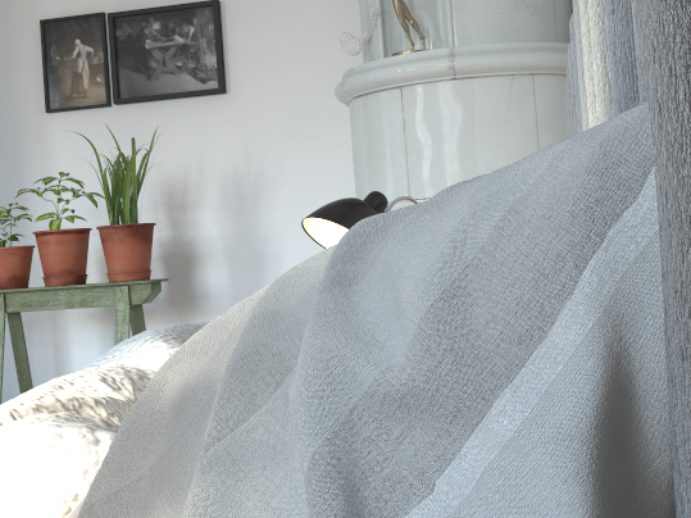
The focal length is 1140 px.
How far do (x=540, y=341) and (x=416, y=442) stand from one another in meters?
0.06

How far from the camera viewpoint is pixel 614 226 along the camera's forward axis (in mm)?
362

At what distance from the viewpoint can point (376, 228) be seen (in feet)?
1.54

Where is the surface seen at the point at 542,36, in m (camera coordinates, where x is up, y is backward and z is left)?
(0.61, -3.15, -0.54)

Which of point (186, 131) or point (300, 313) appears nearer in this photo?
point (300, 313)

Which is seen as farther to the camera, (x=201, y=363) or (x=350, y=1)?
(x=350, y=1)

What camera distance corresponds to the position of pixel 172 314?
13.2 feet

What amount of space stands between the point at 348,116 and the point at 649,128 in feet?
11.7

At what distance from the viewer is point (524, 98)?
3054 millimetres

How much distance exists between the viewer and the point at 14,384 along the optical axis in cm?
413

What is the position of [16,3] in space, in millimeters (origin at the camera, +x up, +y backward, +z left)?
(945, -4103, 1218)

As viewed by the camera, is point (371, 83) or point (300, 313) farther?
point (371, 83)

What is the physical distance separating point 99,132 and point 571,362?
384cm

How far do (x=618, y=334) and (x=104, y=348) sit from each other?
151 inches

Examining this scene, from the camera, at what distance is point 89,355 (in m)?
4.08

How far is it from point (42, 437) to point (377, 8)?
2695 millimetres

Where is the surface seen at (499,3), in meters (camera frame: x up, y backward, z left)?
(0.70, -3.10, -0.42)

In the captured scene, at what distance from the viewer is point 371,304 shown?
43cm

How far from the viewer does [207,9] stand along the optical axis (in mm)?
3956

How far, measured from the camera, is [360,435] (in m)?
0.41

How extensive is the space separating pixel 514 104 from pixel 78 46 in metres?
1.77

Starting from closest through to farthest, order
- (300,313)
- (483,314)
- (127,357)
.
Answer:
1. (483,314)
2. (300,313)
3. (127,357)

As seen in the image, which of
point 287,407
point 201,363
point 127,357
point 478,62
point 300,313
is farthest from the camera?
point 478,62
